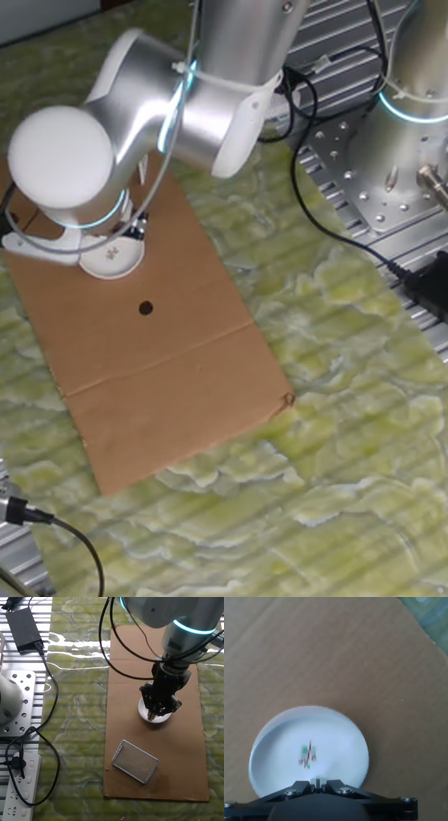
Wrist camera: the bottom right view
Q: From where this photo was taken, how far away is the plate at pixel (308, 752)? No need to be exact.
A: about 9 inches
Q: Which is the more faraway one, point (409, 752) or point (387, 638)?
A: point (409, 752)
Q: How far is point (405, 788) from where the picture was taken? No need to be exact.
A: about 12 inches
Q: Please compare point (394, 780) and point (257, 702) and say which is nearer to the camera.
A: point (257, 702)
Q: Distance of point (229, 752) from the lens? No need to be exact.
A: about 10 inches
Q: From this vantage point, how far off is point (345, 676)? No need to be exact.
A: about 10 inches
